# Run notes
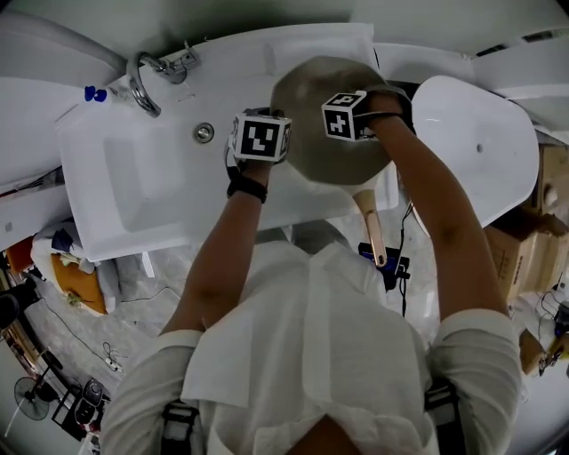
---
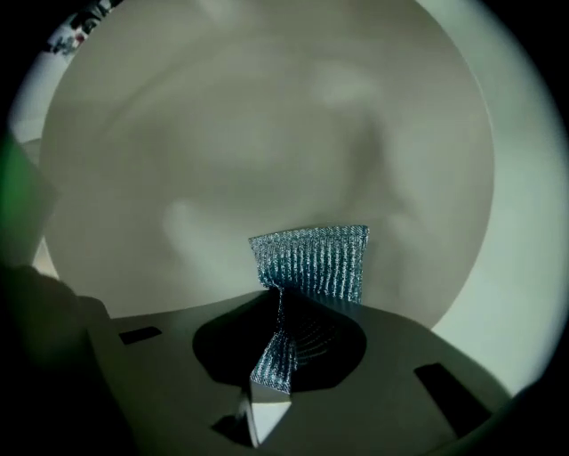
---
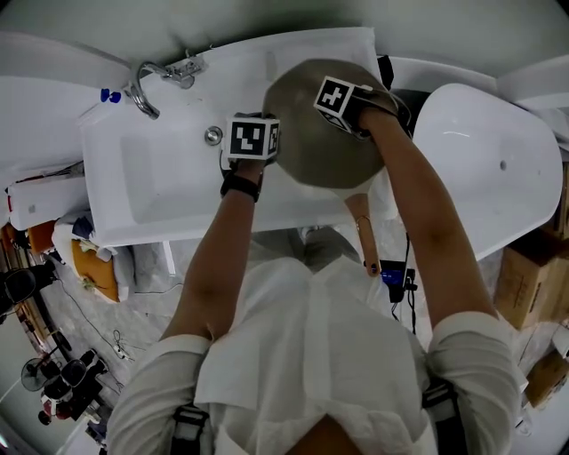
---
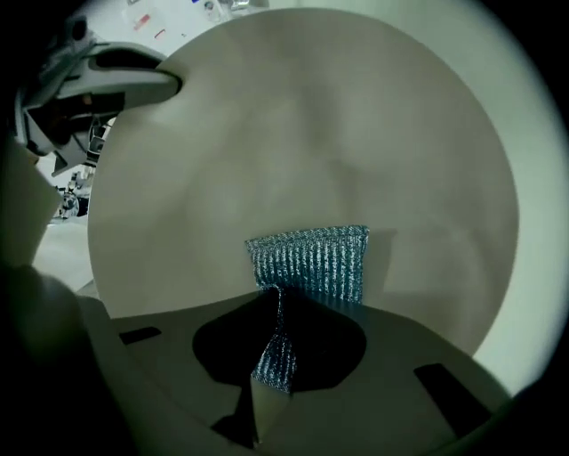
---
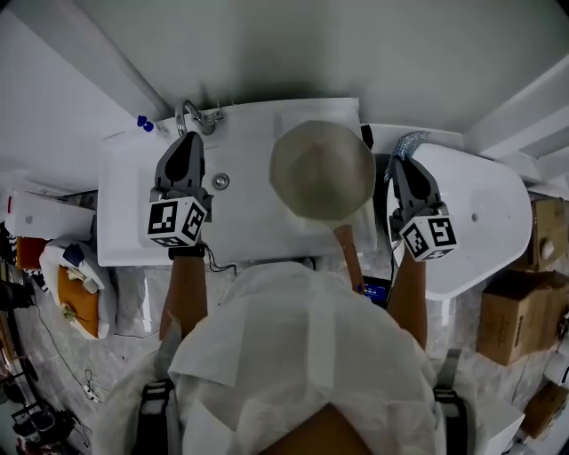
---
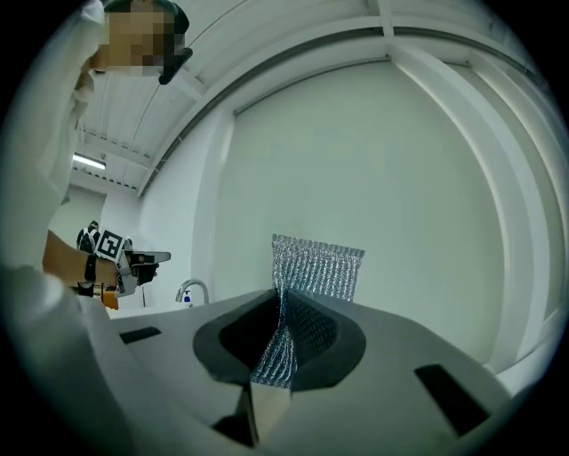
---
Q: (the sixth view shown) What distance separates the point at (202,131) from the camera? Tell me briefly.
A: Looks like 106.4 centimetres.
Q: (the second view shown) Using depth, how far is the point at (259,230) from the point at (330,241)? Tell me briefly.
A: Looks like 5.5 centimetres.
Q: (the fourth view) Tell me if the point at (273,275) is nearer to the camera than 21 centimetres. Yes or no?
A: yes
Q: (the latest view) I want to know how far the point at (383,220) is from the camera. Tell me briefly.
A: Roughly 42.6 centimetres from the viewpoint.
